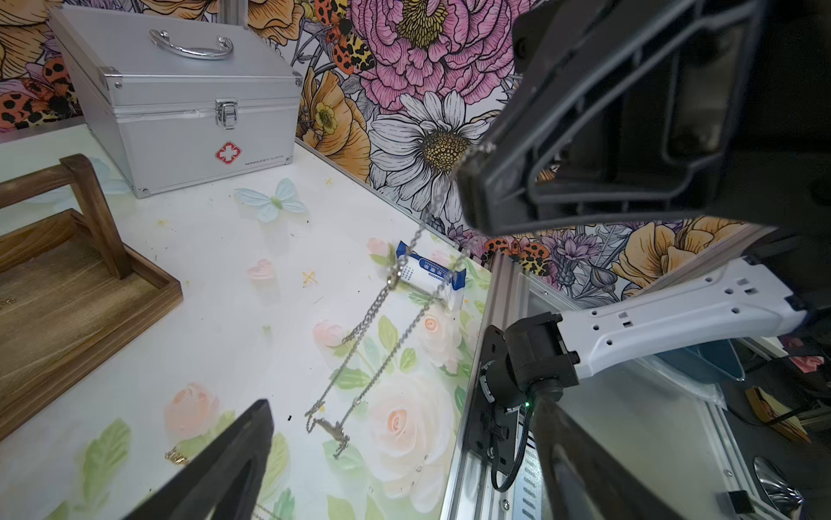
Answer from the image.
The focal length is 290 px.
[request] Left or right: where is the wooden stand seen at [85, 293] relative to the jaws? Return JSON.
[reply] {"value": "left"}
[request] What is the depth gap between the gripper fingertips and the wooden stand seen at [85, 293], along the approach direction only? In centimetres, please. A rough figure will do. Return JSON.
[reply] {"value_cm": 20}
